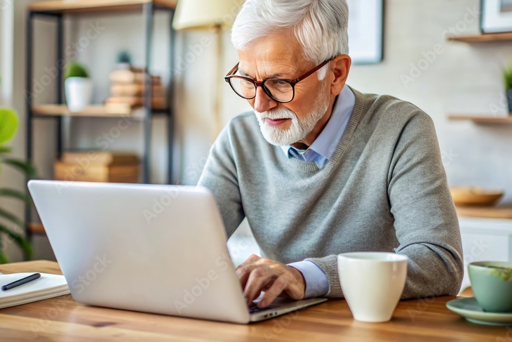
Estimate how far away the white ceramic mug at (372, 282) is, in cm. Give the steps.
Edge pixels: (337, 271), (407, 271)
Real size across the view: about 10.5 cm
Apparent size = 407 - 337 = 70 px
Focal length: about 720 px
Depth = focal length * real size / apparent size = 720 * 10.5 / 70 = 108.0 cm
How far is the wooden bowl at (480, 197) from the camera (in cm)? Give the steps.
Edge pixels: (450, 193), (504, 193)
Real size across the view: about 23.1 cm
Apparent size = 504 - 450 = 54 px
Depth = focal length * real size / apparent size = 720 * 23.1 / 54 = 308.0 cm
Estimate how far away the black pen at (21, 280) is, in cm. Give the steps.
Edge pixels: (1, 289), (40, 274)
Real size across the view: about 7.9 cm
Apparent size = sqrt((40 - 1)^2 + (289 - 274)^2) = 42 px
Depth = focal length * real size / apparent size = 720 * 7.9 / 42 = 135.4 cm
